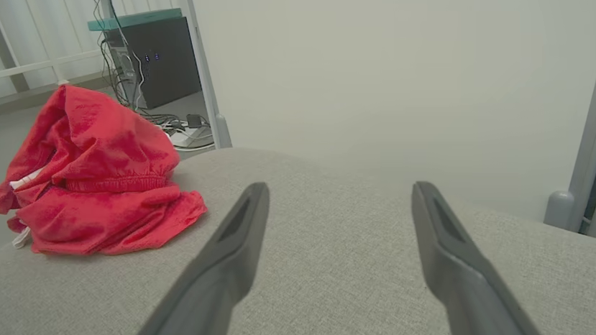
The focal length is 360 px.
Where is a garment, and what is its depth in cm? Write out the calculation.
Pixel: (93, 193)
Opposite edges: (66, 253), (147, 121)
Apparent size = √((147 − 66)² + (253 − 121)²) = 155 px
Real size ≈ 16.4 cm
Distance = focal length × real size / apparent size = 360 × 16.4 / 155 = 38.1 cm
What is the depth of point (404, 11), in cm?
66.1
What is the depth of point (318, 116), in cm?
90.9
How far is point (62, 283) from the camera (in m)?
0.333
